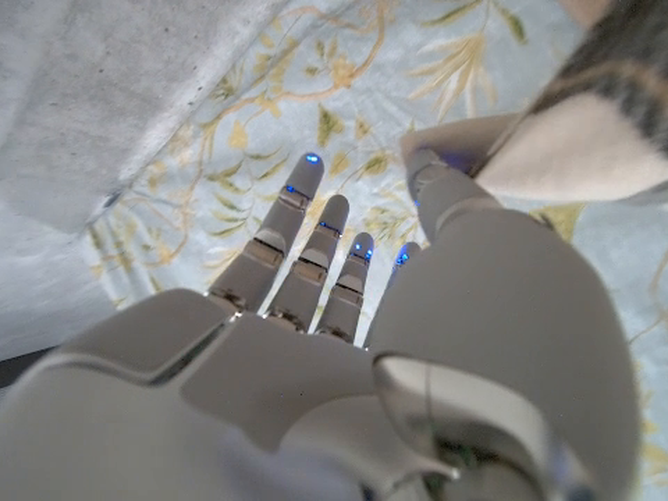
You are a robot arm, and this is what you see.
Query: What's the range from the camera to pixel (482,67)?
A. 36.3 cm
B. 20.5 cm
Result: A
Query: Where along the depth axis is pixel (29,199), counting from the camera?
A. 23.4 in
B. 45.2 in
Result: A
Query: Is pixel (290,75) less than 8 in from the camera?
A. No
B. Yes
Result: A
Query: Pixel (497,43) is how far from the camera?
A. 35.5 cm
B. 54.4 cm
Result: A
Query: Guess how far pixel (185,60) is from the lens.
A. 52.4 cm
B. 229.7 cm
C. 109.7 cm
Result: A
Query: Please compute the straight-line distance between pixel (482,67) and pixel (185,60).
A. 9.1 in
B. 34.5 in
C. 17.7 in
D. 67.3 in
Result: C
